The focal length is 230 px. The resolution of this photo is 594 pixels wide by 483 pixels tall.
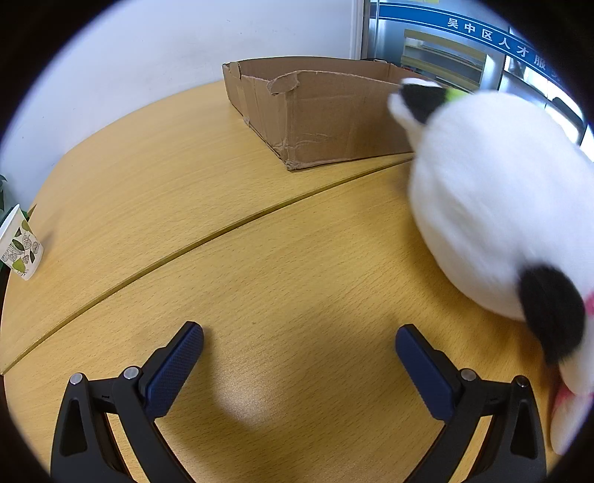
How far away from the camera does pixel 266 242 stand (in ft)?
0.496

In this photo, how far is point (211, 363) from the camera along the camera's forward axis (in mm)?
104

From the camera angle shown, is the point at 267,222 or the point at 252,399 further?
the point at 267,222

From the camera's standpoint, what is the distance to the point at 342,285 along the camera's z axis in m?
0.132

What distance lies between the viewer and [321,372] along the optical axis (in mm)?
103

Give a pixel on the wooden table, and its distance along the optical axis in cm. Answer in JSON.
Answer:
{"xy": [260, 260], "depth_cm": 14.2}

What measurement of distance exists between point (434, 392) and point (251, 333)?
0.302 feet

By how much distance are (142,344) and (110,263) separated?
0.264 ft

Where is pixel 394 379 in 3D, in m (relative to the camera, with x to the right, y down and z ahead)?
(0.050, 0.063, 0.098)

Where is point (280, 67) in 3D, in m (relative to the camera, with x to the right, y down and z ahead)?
(-0.032, -0.351, 0.312)

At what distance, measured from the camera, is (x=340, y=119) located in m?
0.166

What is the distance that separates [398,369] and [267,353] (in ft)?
0.228

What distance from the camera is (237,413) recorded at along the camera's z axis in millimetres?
89

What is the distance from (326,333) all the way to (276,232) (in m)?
0.076

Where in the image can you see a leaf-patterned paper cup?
(20, 245)

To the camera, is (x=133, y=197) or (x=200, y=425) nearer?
(x=200, y=425)

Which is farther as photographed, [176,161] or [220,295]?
[176,161]

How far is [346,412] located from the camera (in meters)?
0.090

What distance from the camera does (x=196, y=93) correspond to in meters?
0.500

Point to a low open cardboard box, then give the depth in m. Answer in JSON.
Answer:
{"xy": [319, 112], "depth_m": 0.155}
